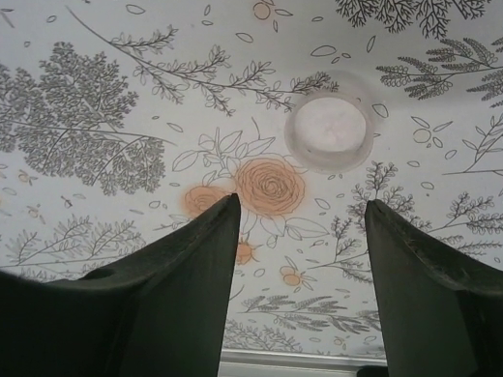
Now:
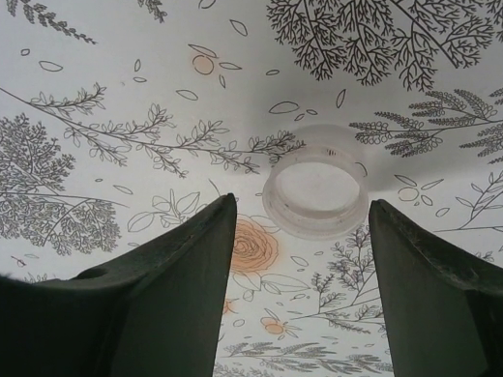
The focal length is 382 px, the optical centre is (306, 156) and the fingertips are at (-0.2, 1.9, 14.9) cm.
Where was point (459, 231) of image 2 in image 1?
[465, 174]
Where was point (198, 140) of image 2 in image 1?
[248, 80]
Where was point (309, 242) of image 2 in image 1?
[332, 183]
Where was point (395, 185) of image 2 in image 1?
[411, 126]
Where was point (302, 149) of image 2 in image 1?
[334, 90]
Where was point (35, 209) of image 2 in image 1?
[93, 146]
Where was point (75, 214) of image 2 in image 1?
[128, 152]
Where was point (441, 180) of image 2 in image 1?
[451, 122]
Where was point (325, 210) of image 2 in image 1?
[349, 150]
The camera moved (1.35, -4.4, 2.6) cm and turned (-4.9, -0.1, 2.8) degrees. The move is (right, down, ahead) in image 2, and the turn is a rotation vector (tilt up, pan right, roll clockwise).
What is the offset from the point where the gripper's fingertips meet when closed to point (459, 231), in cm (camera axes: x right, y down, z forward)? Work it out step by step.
Same point in image 1: (465, 174)
Lens distortion: small
With the camera's turn undone = (465, 174) rotated by (4.9, 0.1, -2.8) degrees = (466, 134)
Shift in y = 134 − 231 = -97 px
Pixels from centre = 134 − 156 = -22 px
Depth = (focal length × move down − pixels from centre × move ahead) / shift = (382 × (-4.4) − (-22) × 2.6) / (-97) = (-1680.8 − (-57.2)) / (-97) = -1623.6 / (-97) = 16.7 cm
Right of the camera = (x − centre x) × depth / focal length = (459 − 306) × 16.7 / 382 = 6.7 cm
Down from the camera = (y − centre y) × depth / focal length = (231 − 156) × 16.7 / 382 = 3.3 cm
Offset = (right, down, depth) − fingertips = (6.7, 3.3, 16.7) − (-0.2, 1.9, 14.9) = (6.9, 1.4, 1.8) cm
Between the fingers? no
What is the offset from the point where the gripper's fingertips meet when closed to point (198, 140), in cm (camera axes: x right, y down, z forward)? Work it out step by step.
Same point in image 1: (248, 80)
Lens distortion: small
With the camera's turn undone = (248, 80) rotated by (4.9, 0.1, -2.8) degrees = (243, 48)
Shift in y = 48 − 140 = -92 px
Pixels from centre = 48 − 156 = -108 px
Depth = (focal length × move down − pixels from centre × move ahead) / shift = (382 × (-4.4) − (-108) × 2.6) / (-92) = (-1680.8 − (-280.8)) / (-92) = -1400 / (-92) = 15.2 cm
Right of the camera = (x − centre x) × depth / focal length = (198 − 306) × 15.2 / 382 = -4.3 cm
Down from the camera = (y − centre y) × depth / focal length = (140 − 156) × 15.2 / 382 = -0.6 cm
Offset = (right, down, depth) − fingertips = (-4.3, -0.6, 15.2) − (-0.2, 1.9, 14.9) = (-4.1, -2.5, 0.3) cm
Between the fingers? no
